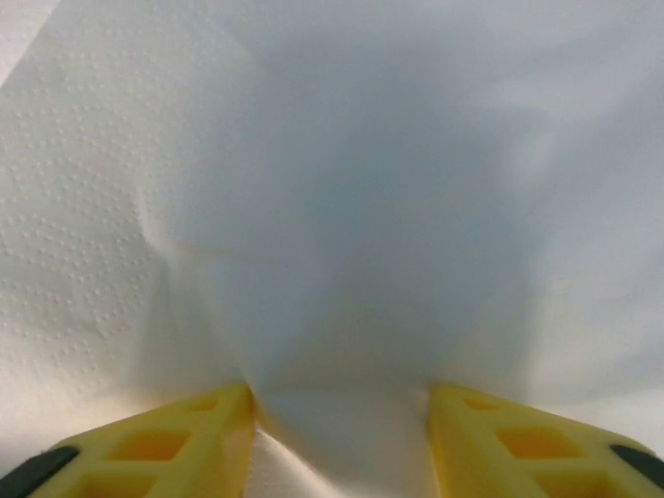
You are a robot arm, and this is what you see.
> I want to know how far the surface at (x=550, y=238) is from the camera. Use centimeters.
8.0 cm
> I want to know how far the surface at (x=438, y=135) is from the camera. Use centimeters.
7.8 cm
> I want to know how far the surface at (x=232, y=77) is from the camera. Use centimeters.
7.5 cm
> I want to know how far the surface at (x=636, y=400) is from the camera. Use centimeters.
8.3 cm
> I want to know how far the surface at (x=392, y=463) is from the camera. Use centimeters.
8.7 cm
